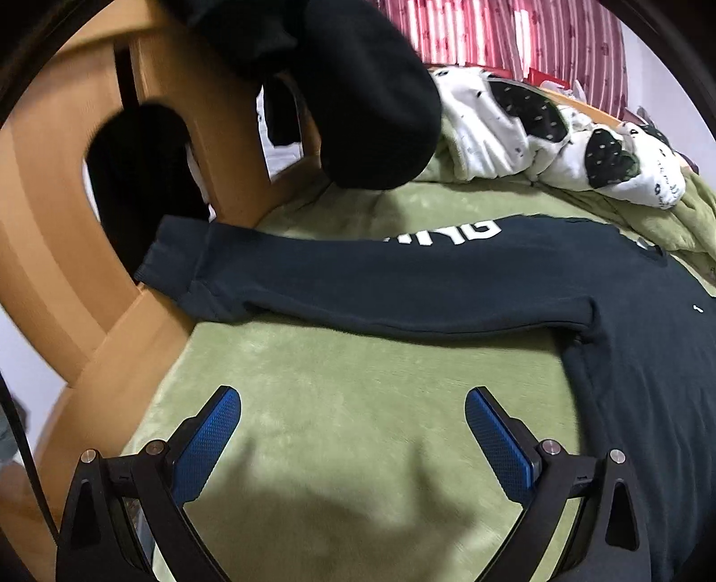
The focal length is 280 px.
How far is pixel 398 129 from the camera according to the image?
20.9cm

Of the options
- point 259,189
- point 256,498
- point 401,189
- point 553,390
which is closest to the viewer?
point 256,498

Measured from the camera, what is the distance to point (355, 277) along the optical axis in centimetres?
25.3

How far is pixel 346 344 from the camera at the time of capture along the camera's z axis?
0.218 metres

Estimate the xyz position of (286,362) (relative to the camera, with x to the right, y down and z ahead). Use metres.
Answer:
(-0.052, 0.040, 0.207)

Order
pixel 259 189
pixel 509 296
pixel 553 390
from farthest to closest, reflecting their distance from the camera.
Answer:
pixel 259 189 → pixel 509 296 → pixel 553 390

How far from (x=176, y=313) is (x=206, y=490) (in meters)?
0.179

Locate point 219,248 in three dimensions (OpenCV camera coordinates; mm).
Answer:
(-140, -65, 259)

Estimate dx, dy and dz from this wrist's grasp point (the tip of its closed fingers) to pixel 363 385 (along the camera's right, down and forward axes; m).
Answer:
(0.007, 0.018, 0.060)

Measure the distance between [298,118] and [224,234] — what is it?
31.0 centimetres

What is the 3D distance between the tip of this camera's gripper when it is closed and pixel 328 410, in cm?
6.0

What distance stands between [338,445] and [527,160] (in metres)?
0.537

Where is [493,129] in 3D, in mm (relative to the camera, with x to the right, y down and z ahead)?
(249, -323, 363)

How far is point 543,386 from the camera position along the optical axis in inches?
6.84

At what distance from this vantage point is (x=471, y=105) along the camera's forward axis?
36.4cm

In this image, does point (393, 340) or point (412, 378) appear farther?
point (393, 340)

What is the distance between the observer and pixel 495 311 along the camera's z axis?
202mm

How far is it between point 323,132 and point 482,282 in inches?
8.69

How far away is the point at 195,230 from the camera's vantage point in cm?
24.3

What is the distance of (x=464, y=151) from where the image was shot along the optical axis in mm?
377

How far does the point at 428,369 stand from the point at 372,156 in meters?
0.215

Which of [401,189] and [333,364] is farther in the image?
[401,189]

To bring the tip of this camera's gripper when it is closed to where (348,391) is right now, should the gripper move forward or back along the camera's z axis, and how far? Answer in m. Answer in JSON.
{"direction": "forward", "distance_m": 0.058}

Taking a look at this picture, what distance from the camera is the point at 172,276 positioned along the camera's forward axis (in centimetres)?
22.0

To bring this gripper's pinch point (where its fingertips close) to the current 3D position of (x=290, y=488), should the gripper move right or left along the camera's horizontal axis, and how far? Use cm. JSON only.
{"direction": "left", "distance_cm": 3.8}

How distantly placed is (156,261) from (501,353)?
12.57 inches

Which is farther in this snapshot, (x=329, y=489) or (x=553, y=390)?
(x=553, y=390)
